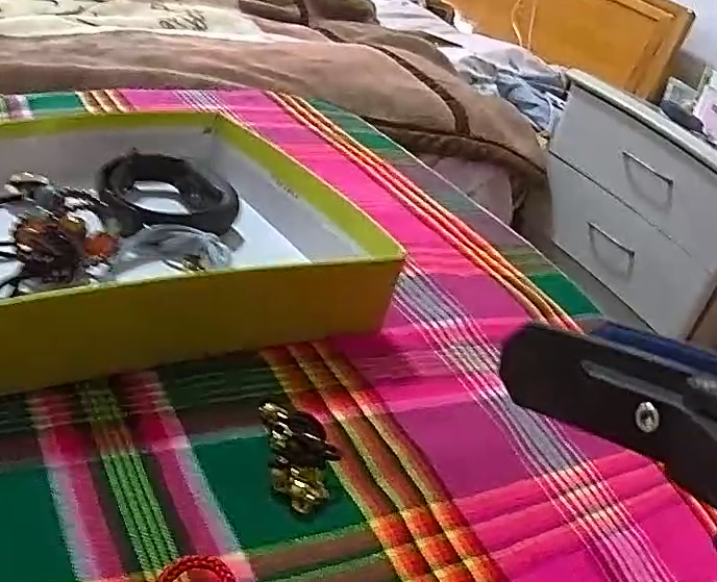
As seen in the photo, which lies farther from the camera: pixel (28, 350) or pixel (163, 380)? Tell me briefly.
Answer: Pixel (163, 380) is further.
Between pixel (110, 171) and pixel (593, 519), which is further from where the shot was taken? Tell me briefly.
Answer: That would be pixel (110, 171).
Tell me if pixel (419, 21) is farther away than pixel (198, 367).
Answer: Yes.
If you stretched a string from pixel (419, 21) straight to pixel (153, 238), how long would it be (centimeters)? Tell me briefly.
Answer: About 152.3 cm.
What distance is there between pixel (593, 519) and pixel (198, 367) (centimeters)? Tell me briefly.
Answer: 13.9 cm
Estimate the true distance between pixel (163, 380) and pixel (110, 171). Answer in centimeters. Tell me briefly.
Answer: My estimate is 12.3 cm.
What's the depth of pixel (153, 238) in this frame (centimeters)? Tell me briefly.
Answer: About 23.6 cm.
